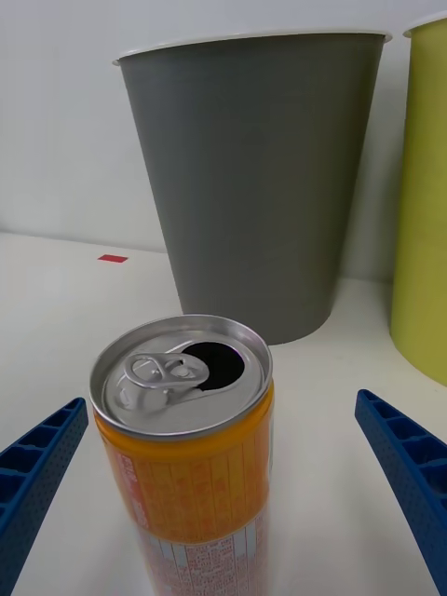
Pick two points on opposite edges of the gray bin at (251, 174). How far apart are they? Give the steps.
Actual size ≈ 22.2 cm
Edges: (252, 37), (268, 341)
Size in the image = √((268 - 252)² + (341 - 37)²) = 304 px
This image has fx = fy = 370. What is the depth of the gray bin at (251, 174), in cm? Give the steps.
Depth = focal length · actual size / size in the image = 370 · 22.2 / 304 = 27.0 cm
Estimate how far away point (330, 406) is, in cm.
26.1
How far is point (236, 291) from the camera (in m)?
0.303
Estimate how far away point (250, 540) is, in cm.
11.3
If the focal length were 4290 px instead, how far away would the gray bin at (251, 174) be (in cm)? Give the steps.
Depth = focal length · actual size / size in the image = 4290 · 22.2 / 304 = 313.3 cm
